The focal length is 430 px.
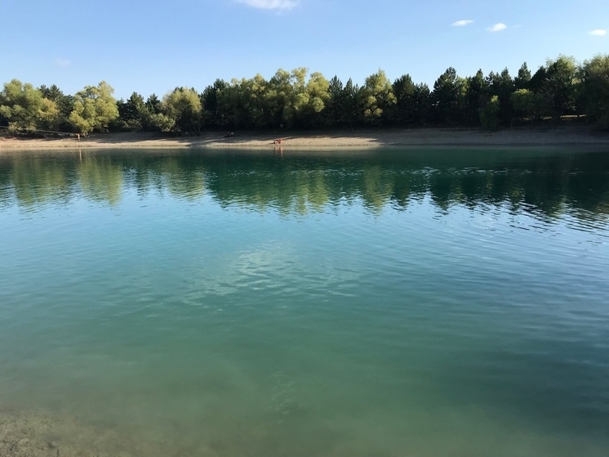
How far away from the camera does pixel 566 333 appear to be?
33.3 ft

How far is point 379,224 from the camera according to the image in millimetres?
20703

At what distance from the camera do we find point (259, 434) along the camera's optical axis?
6.91 m

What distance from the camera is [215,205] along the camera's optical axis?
85.7 ft

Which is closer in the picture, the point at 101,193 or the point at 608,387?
the point at 608,387

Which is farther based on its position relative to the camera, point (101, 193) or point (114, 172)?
point (114, 172)

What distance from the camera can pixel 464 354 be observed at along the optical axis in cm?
927

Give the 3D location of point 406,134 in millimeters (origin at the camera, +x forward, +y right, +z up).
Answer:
(78938, 18718, 17152)

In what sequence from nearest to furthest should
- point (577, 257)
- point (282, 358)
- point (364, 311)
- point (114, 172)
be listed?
point (282, 358) < point (364, 311) < point (577, 257) < point (114, 172)

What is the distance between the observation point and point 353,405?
7637 mm

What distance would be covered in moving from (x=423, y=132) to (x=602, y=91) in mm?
27186

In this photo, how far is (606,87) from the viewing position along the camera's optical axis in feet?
198

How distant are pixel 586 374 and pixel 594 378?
167mm

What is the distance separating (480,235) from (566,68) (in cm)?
7100

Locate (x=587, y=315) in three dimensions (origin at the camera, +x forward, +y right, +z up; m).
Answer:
(10.99, 7.20, -2.22)

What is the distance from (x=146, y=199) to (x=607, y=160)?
147 ft

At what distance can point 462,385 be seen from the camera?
8227 mm

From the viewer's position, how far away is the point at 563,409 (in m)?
7.54

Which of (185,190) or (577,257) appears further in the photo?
(185,190)

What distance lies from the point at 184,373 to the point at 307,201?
19.3m

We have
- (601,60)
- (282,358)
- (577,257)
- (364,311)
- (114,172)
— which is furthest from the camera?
(601,60)

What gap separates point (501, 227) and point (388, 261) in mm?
7667

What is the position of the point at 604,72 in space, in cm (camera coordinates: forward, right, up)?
(6134, 4260, 2214)
